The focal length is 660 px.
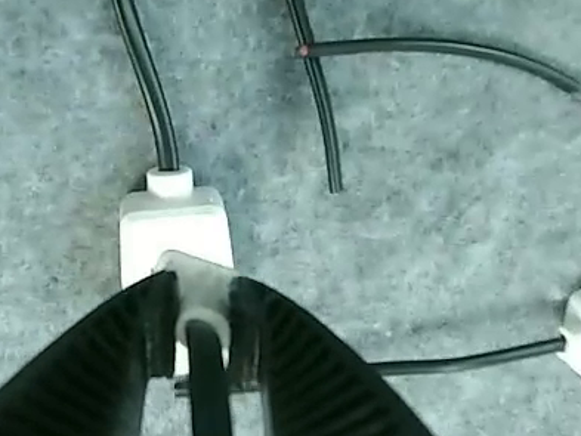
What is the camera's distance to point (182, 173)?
0.170m

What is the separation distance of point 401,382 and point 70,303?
0.113 metres

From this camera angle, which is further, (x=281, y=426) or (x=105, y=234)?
(x=105, y=234)

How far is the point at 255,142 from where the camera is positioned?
0.600 ft

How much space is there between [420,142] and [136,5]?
90 mm

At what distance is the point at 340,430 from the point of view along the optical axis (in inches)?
3.60

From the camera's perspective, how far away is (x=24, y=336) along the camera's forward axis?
7.36 inches

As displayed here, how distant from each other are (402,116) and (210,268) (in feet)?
0.269

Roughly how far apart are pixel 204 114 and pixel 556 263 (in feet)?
0.427

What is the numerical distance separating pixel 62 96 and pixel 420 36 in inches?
3.84

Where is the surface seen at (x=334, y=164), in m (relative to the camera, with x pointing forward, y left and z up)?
(0.179, -0.012, 0.014)

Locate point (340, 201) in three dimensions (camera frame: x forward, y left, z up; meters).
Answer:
(0.198, -0.015, 0.005)

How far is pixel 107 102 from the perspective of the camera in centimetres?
16.7

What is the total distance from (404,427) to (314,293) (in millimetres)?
117

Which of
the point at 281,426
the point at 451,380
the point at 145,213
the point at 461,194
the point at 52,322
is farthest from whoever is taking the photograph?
the point at 451,380

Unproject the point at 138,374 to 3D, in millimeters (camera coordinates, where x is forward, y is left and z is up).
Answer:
(108, 25, -25)

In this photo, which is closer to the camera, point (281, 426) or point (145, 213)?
point (281, 426)

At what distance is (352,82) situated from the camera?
0.184 meters

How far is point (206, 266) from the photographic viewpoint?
0.140 meters

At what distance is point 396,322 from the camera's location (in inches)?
8.70

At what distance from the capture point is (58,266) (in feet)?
0.595

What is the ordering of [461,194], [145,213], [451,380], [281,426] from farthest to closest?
[451,380]
[461,194]
[145,213]
[281,426]
